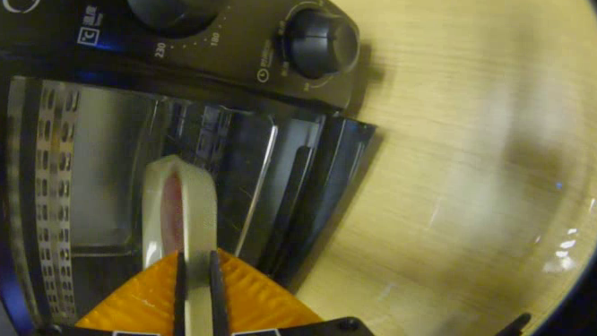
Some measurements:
The range from the camera to the point at (368, 79) is 19.1 cm.
The depth of the point at (426, 171) minus the depth of the point at (166, 301) comes out to 8.5 cm.
Along the camera's viewing axis, the point at (307, 203) is 18.8 cm out.
The point at (412, 243) appears at a camera distance of 17.1 cm.
The point at (401, 141) sits 18.5 cm from the camera.
Along the camera's viewing axis, the point at (427, 198) is 17.0 cm out.
The distance separating the point at (427, 198) and the point at (368, 79) is roughly 9.8 cm.
